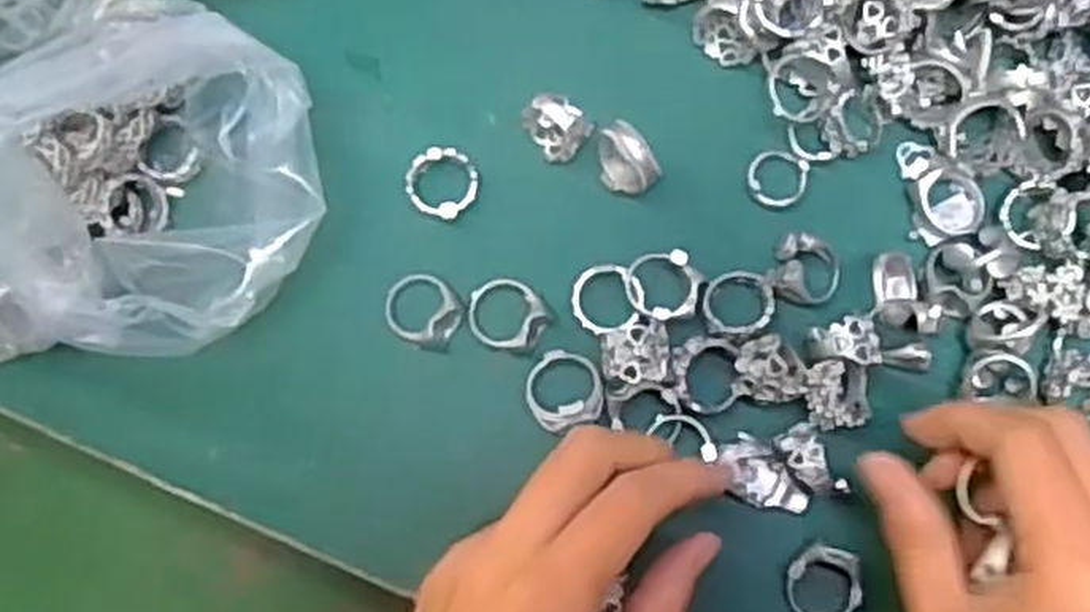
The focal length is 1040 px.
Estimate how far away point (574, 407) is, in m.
0.329
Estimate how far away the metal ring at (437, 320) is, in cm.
34.2
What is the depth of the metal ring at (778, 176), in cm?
35.1
